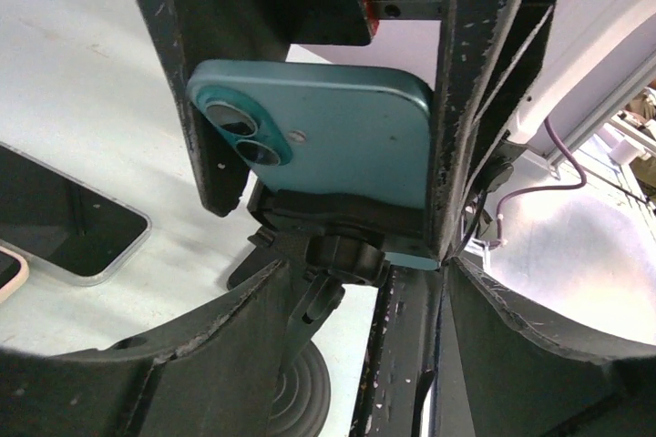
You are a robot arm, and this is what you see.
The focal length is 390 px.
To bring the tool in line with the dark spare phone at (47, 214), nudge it left.
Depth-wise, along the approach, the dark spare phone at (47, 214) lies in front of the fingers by 4.5 inches.
